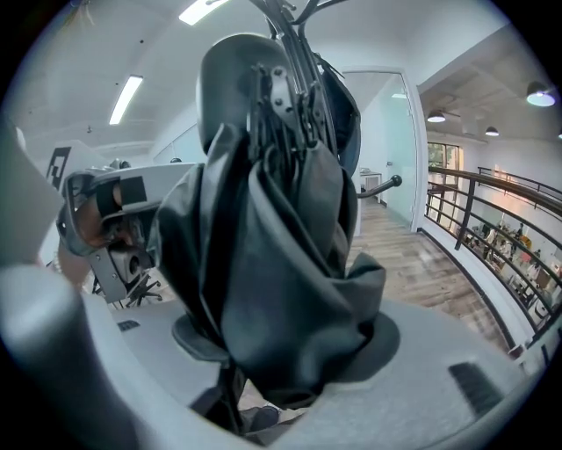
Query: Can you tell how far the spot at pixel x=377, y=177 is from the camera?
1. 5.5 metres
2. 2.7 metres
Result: 2
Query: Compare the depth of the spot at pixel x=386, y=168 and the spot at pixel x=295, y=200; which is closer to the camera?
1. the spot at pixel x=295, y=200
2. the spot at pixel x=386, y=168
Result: 1
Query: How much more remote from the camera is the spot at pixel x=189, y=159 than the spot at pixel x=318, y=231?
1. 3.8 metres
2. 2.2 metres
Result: 2
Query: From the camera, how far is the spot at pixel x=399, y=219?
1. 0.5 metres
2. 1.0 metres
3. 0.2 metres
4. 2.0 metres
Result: 4
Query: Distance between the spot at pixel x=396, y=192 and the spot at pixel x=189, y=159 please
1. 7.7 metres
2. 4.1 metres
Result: 2
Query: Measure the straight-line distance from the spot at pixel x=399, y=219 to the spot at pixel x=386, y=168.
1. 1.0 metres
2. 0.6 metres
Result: 1
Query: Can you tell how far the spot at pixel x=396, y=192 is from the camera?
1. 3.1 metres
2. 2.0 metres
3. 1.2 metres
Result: 2
